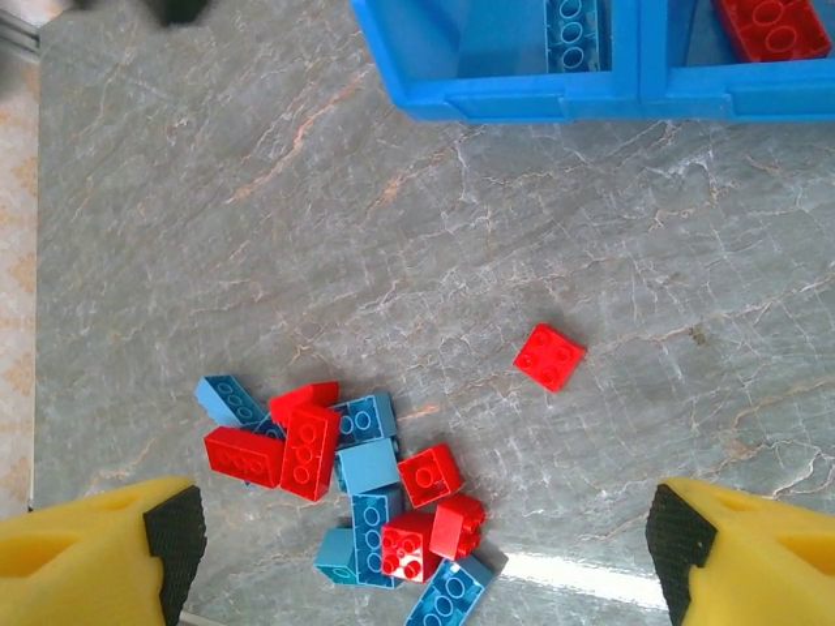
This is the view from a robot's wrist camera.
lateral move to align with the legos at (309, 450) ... left by 8.3cm
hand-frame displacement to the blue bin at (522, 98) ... right by 5.7cm / up by 5.3cm / forward by 24.8cm
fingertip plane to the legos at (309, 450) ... 22.0cm
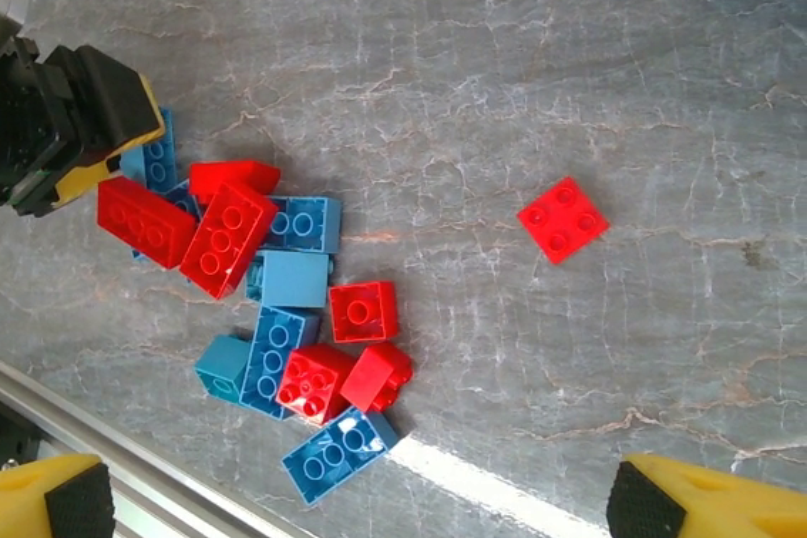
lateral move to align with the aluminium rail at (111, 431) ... left by 18.5cm
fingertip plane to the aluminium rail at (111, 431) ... 25.1cm
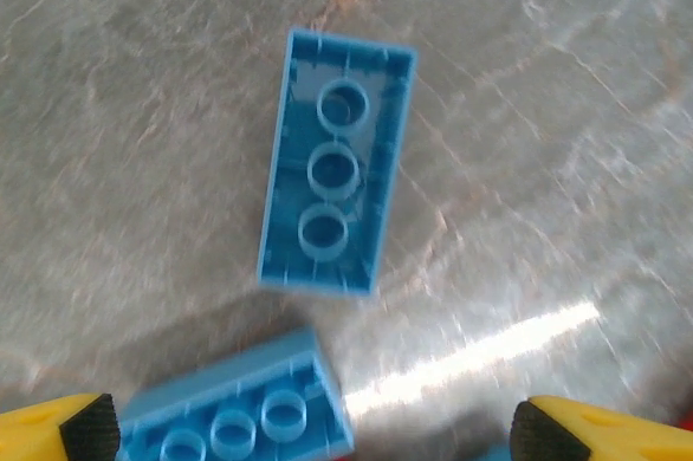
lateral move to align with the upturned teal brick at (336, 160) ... right by 0.5cm
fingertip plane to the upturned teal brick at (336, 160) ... 5.0cm
